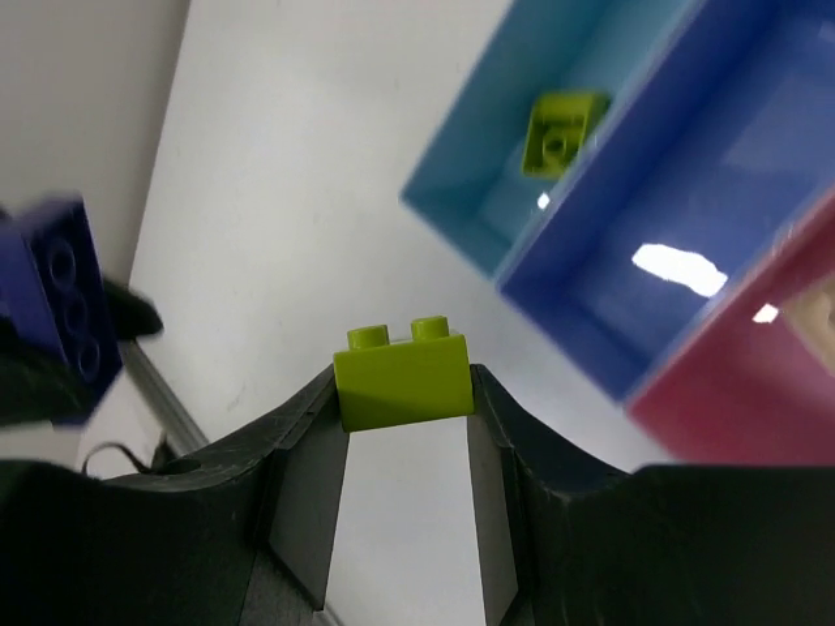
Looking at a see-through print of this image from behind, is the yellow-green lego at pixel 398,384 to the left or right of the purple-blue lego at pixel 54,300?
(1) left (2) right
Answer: (1)
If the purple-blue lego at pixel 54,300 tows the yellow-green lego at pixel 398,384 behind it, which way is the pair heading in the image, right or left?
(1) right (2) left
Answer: (2)
